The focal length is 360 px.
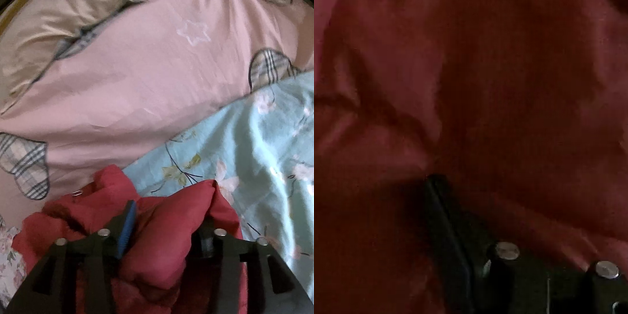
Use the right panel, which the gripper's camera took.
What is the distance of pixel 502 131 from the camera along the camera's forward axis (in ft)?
0.436

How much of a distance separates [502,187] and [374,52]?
68 mm

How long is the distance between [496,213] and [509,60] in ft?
0.191

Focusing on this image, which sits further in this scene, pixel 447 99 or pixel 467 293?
pixel 447 99

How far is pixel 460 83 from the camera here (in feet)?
0.439

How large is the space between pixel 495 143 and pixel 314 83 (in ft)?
0.229

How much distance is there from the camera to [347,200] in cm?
11.2

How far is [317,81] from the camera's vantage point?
116 mm

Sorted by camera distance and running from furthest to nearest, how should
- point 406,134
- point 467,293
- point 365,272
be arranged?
point 406,134
point 365,272
point 467,293

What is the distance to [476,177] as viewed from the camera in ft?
0.430

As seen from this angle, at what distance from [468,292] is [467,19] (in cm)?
10.6

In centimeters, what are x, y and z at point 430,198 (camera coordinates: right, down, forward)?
(-1.2, 1.3, 11.0)

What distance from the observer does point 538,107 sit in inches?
5.31

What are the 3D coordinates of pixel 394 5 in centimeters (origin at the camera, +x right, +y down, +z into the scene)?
(-2.9, -6.0, 13.1)

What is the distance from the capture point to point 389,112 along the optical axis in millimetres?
124

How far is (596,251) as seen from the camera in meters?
0.126

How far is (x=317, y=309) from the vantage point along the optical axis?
9.7 cm

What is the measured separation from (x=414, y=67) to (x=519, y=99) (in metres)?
0.042

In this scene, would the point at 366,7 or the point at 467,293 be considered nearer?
the point at 467,293

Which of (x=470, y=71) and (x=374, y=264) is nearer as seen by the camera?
(x=374, y=264)

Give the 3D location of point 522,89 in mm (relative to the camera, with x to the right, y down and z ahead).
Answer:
(21, -25, 136)

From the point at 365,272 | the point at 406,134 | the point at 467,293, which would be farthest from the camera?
the point at 406,134

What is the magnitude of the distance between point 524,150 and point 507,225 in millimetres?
27
